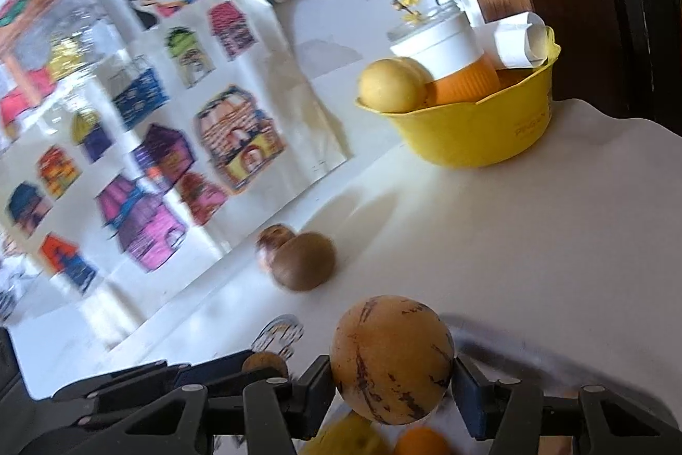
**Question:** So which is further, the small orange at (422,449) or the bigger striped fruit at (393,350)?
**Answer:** the small orange

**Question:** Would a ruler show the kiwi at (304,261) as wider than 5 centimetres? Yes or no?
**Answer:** yes

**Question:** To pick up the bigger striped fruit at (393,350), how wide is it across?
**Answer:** 4.1 centimetres

